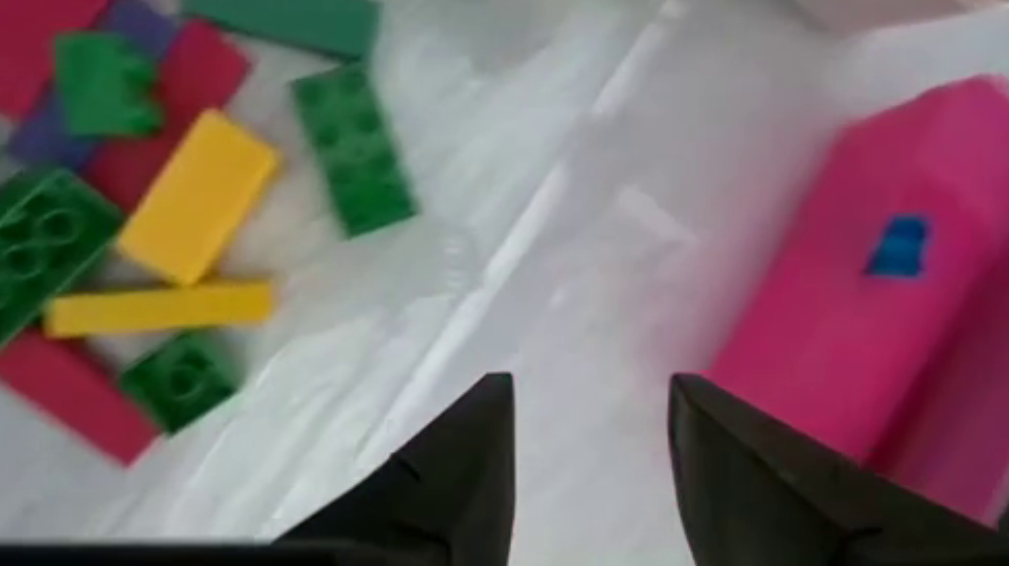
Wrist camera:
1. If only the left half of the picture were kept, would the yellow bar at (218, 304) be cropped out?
no
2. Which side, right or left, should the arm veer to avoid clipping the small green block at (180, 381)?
right
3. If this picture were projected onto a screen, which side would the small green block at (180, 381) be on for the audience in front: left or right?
left
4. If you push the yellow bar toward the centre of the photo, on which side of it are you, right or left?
left
